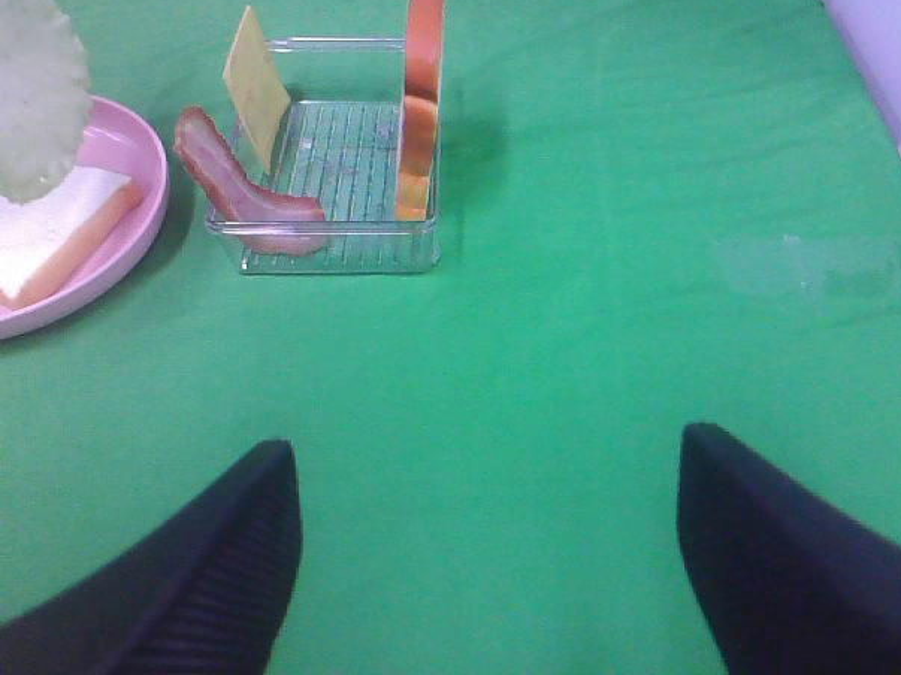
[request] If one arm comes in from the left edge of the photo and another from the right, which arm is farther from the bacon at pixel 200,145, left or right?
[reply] right
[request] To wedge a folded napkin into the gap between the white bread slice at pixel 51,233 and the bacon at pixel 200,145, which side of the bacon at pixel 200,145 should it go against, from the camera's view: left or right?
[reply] left
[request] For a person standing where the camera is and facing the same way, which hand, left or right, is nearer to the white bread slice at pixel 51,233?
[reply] left
